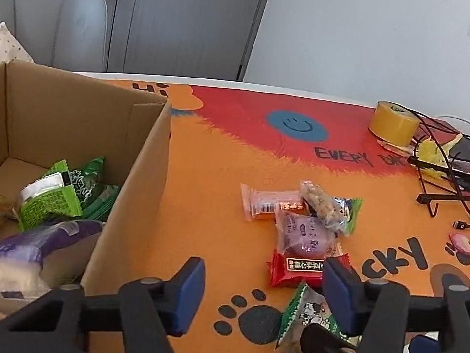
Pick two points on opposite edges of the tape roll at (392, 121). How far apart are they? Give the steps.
Physical size ≈ 7.7 cm
Opposite edges: (373, 113), (414, 134)
Apparent size = √((414 - 373)² + (134 - 113)²) = 46 px
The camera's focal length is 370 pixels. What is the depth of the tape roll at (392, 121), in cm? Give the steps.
Distance from the camera = focal length × physical size / apparent size = 370 × 7.7 / 46 = 61.9 cm
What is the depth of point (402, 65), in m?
1.057
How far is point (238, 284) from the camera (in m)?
0.271
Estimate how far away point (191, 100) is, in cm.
50.3
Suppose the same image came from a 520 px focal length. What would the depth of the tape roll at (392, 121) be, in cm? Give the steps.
Distance from the camera = focal length × physical size / apparent size = 520 × 7.7 / 46 = 87.0 cm
